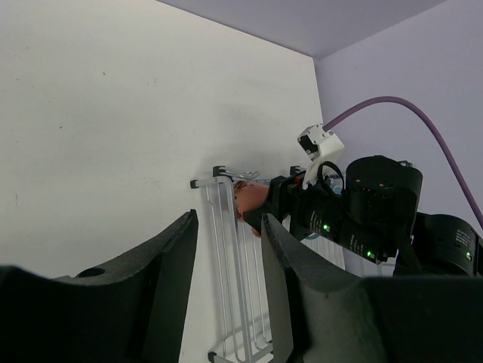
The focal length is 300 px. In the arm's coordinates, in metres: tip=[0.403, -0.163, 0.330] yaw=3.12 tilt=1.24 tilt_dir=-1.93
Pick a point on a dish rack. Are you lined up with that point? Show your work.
Dish rack: at (245, 343)
Going straight down, the gripper lands at: (65, 235)
Offset right in the picture ≈ 0.249 m
Offset up in the picture ≈ -0.155 m
Picture right, in the arm's axes = (cos(yaw), sin(yaw)) = (cos(3.12), sin(3.12)) = (-1.000, 0.022)
Picture up, in the arm's axes = (-sin(yaw), cos(yaw)) = (-0.022, -1.000)
Move = offset right · picture right + offset up · picture up = 0.249 · (-1.000, 0.022) + (-0.155) · (-0.022, -1.000) = (-0.246, 0.160) m
Target = tip + move = (0.403, -0.163) + (-0.246, 0.160) = (0.157, -0.003) m
Distance to move = √((-0.246)² + 0.160²) = 0.293 m
Lined up (within 0.02 m)? 0.293 ≥ 0.02, so no
